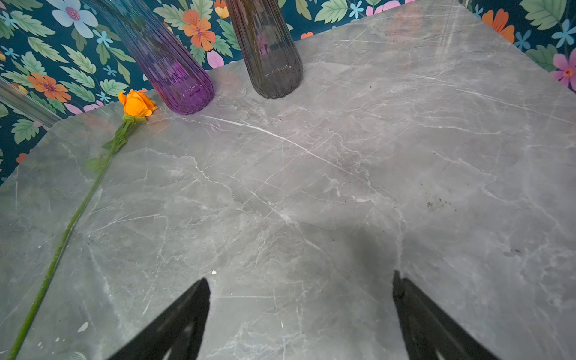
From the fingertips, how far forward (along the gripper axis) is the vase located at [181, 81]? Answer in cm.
36.1 centimetres

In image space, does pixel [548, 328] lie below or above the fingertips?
below

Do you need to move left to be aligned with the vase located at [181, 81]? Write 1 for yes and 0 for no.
1

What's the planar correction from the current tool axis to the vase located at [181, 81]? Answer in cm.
22.6 centimetres to the left, then 6.1 centimetres up

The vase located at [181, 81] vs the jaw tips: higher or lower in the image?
higher

